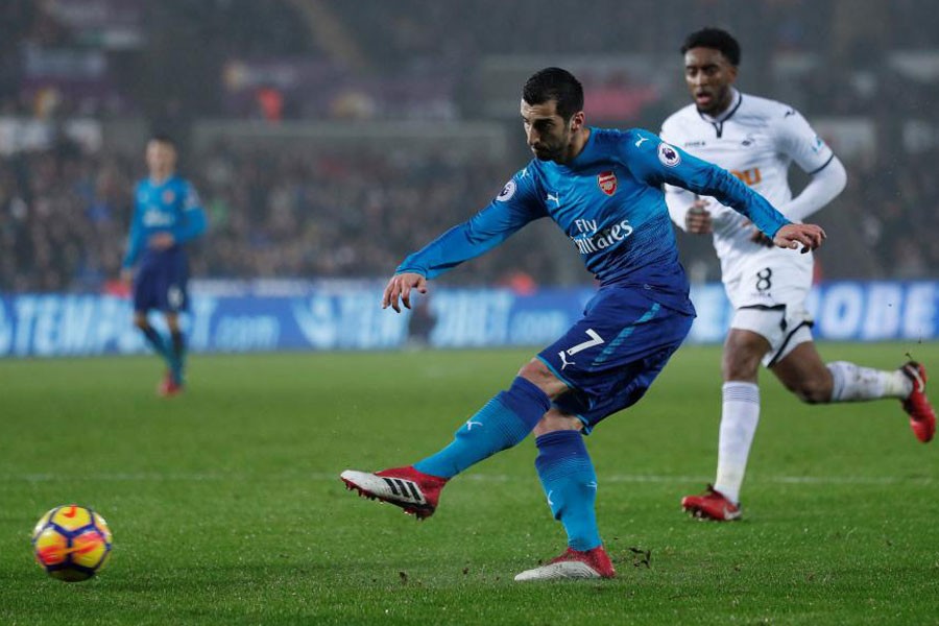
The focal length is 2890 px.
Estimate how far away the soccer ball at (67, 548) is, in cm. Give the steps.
Edges: (32, 542), (112, 542)
Actual size ~ 27.7 cm
Size in the image = 112 - 32 = 80 px
Distance from the camera = focal length * actual size / size in the image = 2890 * 27.7 / 80 = 1000.7 cm
